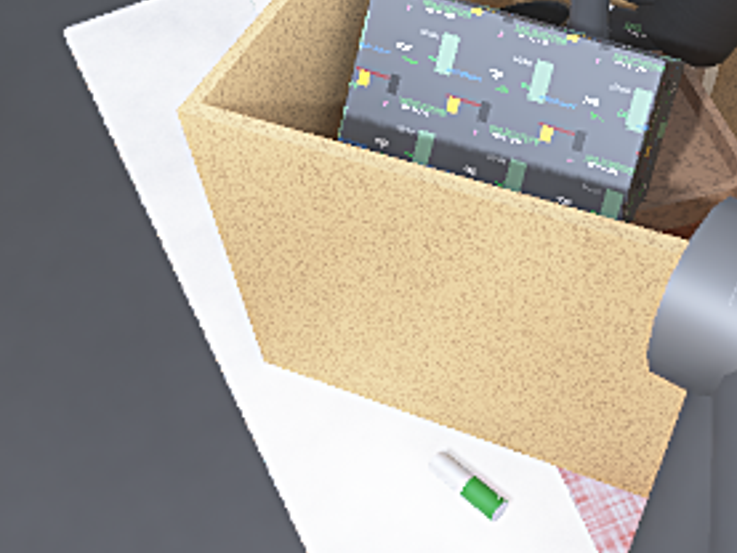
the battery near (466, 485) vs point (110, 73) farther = point (110, 73)
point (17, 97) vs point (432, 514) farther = point (17, 97)
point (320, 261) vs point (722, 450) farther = point (320, 261)
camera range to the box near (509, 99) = 63.6 centimeters
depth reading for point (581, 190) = 62.8 centimeters
